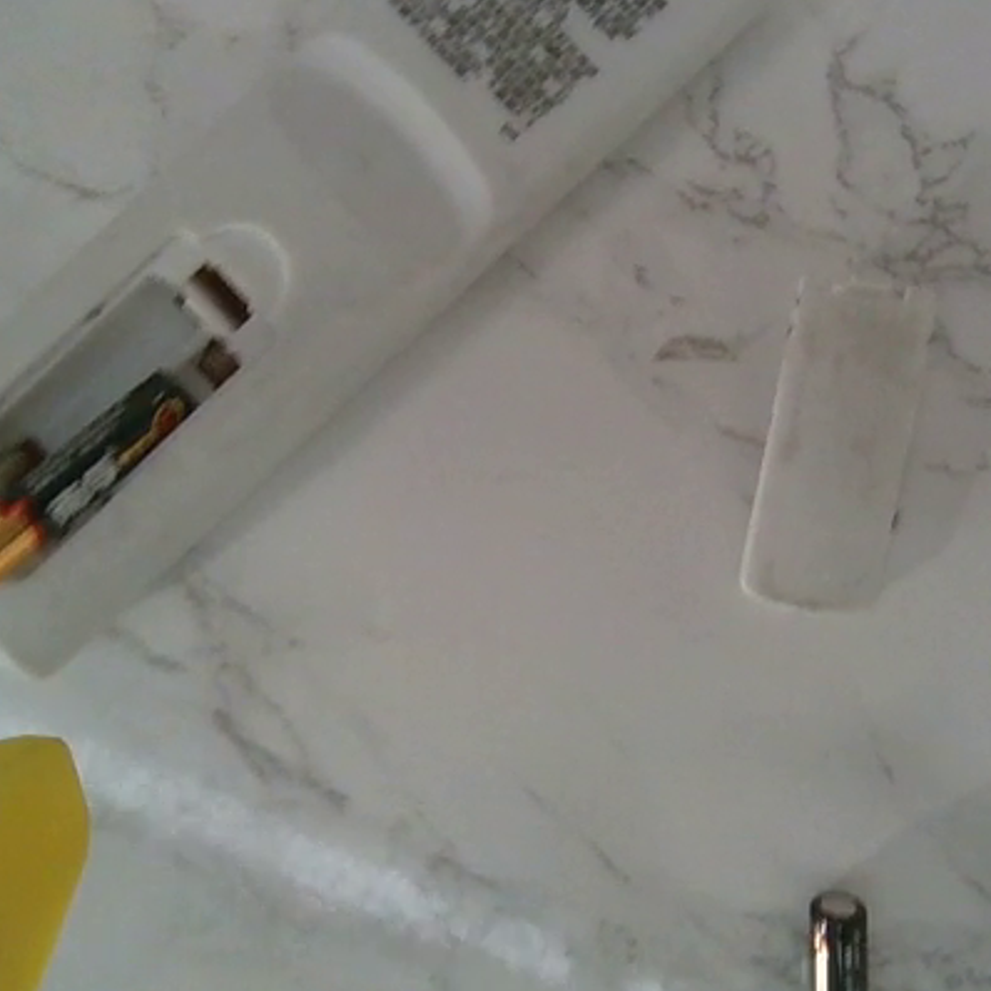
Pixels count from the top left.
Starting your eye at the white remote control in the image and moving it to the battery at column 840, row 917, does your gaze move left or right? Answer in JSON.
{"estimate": "right"}

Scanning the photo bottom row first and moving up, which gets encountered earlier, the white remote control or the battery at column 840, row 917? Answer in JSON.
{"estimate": "the battery"}

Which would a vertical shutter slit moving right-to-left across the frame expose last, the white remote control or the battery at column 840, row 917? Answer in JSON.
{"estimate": "the white remote control"}

